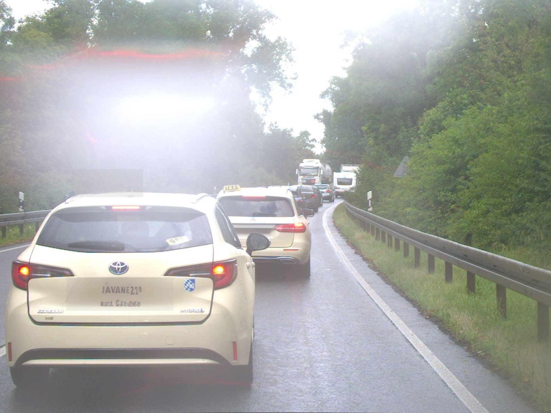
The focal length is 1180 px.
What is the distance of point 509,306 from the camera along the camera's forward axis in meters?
12.5

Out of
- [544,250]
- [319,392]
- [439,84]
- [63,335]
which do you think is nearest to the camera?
[63,335]

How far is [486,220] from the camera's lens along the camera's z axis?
27.9 metres

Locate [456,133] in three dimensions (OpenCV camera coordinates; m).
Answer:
(5.67, -2.26, 36.89)

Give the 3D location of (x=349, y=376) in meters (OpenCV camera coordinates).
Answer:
(0.59, 1.34, 9.42)

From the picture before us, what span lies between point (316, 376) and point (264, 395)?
1214mm

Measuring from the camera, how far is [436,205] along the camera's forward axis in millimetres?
35699

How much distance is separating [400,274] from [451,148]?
17071mm

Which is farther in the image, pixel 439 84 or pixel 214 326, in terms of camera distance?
pixel 439 84

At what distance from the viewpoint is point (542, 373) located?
9.09 m

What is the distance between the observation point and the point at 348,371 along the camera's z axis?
9594mm

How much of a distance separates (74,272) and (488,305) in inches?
288

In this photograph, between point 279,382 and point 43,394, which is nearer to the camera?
point 43,394

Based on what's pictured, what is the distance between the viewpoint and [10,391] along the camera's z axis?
812 centimetres

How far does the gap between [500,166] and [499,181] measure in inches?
14.4

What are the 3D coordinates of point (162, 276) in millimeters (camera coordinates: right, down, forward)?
(-736, 454, 7708)

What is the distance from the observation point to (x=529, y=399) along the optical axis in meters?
8.28

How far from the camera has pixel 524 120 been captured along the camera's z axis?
2965cm

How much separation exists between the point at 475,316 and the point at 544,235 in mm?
12283

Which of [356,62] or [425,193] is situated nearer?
[425,193]

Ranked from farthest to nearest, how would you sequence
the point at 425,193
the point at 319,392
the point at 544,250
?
the point at 425,193 > the point at 544,250 > the point at 319,392

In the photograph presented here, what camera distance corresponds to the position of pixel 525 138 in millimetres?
27453

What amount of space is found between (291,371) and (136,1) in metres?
60.2
